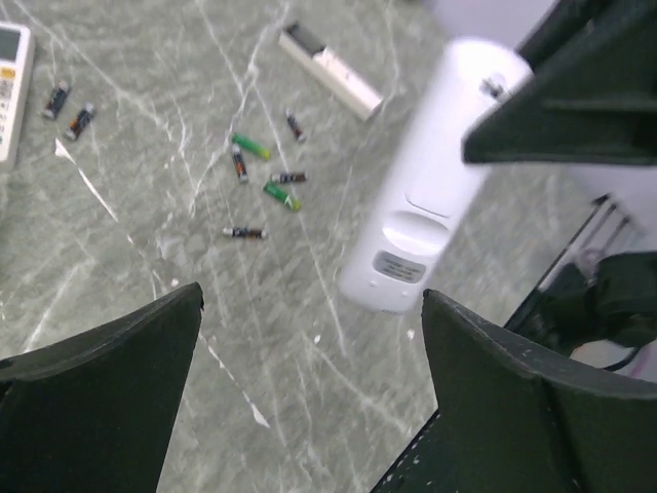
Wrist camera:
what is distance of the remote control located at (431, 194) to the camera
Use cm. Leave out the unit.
18.8
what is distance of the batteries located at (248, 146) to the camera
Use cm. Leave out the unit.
43.5
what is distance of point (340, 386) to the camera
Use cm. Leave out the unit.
38.2
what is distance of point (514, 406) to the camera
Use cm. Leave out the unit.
8.4
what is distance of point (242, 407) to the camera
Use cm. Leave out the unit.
34.4
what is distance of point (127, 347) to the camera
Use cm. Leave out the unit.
9.7
